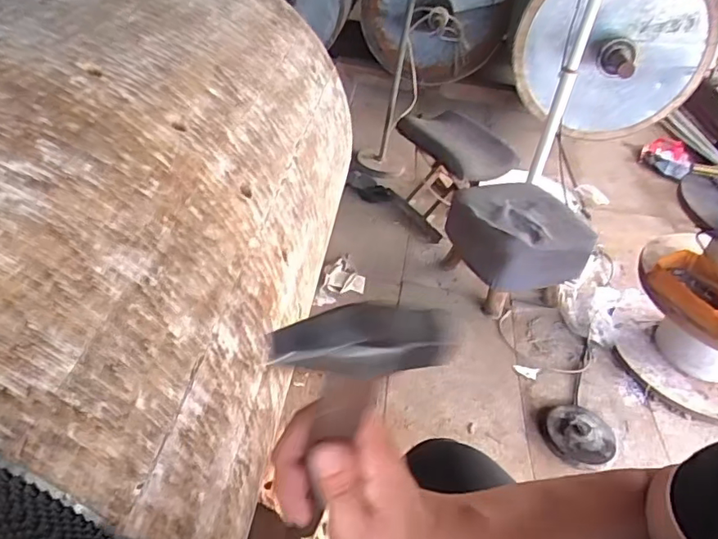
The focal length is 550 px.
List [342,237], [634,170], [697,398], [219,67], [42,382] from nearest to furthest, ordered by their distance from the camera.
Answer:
[42,382], [219,67], [697,398], [342,237], [634,170]

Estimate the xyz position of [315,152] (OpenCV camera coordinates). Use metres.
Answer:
(-0.063, -0.170, 0.807)

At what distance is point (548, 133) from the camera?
1740mm

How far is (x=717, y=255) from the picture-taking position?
1.18 m

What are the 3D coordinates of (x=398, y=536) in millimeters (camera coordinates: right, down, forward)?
(23, 158, 328)

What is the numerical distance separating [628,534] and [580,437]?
80.2 centimetres

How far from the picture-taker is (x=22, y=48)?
0.52 meters

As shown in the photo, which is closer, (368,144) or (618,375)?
(618,375)

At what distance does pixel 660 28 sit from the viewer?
5.946ft

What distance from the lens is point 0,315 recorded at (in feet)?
1.09

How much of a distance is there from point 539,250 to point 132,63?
3.148 ft

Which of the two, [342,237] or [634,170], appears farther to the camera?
[634,170]

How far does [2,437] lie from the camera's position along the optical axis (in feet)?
0.97

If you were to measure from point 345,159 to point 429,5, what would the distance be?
4.355ft

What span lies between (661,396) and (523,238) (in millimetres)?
467

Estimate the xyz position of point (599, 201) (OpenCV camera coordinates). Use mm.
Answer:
(839, -236, 1926)

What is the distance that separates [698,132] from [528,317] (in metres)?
1.41

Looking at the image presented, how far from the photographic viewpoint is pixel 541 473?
1073 millimetres

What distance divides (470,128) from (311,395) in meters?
0.92

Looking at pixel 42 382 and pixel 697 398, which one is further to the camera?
pixel 697 398

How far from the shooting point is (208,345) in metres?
0.46

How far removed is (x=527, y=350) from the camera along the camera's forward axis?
132.8cm

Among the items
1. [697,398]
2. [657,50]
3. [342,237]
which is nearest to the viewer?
[697,398]
